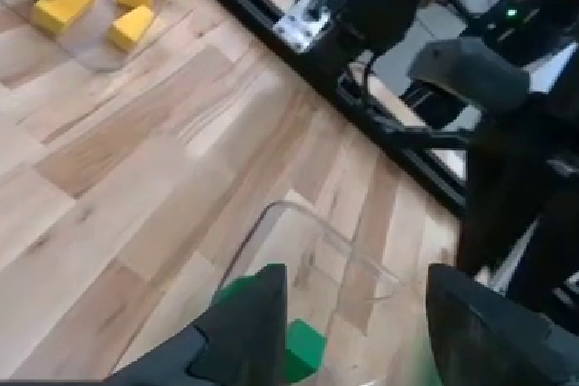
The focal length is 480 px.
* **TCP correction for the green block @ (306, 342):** 19 mm to the left, 162 mm down
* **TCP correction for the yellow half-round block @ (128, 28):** 185 mm to the left, 57 mm up
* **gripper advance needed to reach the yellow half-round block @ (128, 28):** 368 mm
